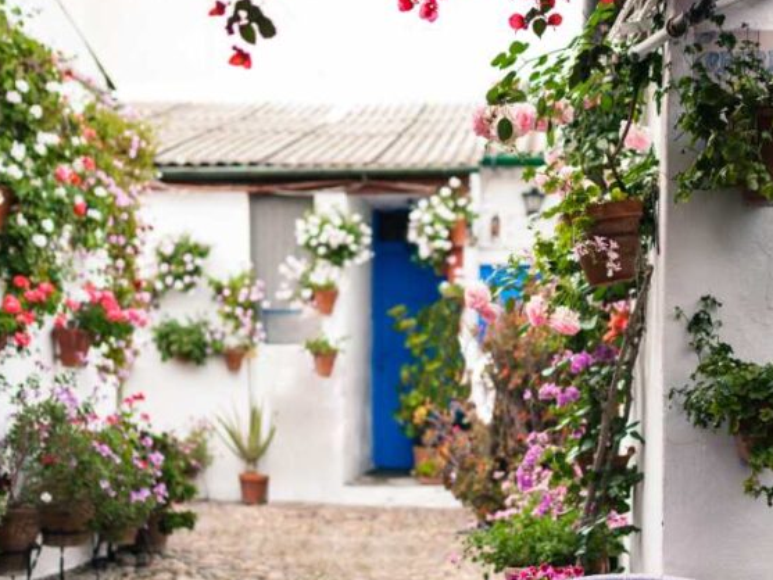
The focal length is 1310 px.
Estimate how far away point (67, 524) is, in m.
8.219
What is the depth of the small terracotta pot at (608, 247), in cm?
395.5
